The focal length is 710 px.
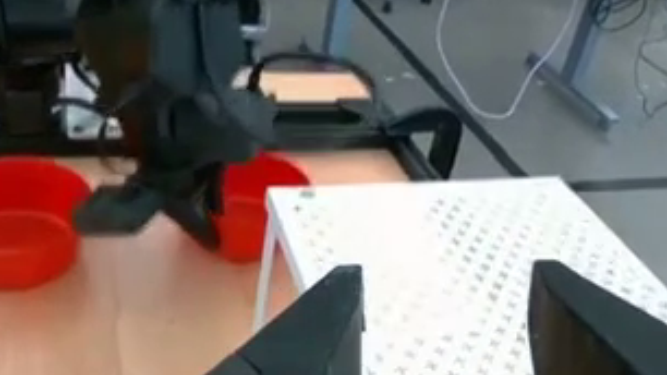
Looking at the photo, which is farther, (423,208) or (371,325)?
(423,208)

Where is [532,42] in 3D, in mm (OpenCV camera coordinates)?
(1038, -754, 3606)

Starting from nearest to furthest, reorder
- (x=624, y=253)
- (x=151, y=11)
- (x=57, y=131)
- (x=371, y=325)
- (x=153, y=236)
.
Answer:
(x=371, y=325) < (x=151, y=11) < (x=624, y=253) < (x=153, y=236) < (x=57, y=131)

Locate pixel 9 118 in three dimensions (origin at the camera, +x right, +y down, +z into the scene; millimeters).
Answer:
(-287, -61, 640)

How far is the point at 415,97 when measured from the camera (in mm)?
2835

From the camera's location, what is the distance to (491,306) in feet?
1.246

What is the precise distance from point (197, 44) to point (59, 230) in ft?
0.801

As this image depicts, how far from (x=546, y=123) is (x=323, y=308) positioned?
2.927 meters

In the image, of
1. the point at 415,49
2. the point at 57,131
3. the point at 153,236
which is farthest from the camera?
the point at 415,49

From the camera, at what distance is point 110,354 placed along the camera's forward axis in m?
0.485

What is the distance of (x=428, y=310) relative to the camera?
14.56 inches

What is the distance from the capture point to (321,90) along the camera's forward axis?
86.8 centimetres

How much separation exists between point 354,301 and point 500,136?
269.6 cm

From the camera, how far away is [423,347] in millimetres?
346

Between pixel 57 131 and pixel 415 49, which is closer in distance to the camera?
pixel 57 131

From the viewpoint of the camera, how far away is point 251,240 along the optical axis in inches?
22.78

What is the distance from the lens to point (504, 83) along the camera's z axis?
3103 millimetres

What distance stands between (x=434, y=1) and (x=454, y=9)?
0.422ft

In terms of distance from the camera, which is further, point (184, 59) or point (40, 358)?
point (40, 358)

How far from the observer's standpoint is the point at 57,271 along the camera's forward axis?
0.534m

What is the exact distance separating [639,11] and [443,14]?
5.078 ft

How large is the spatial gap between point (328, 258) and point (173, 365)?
0.538 ft

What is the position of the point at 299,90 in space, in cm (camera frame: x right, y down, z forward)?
(-4.0, -11.8, 85.7)
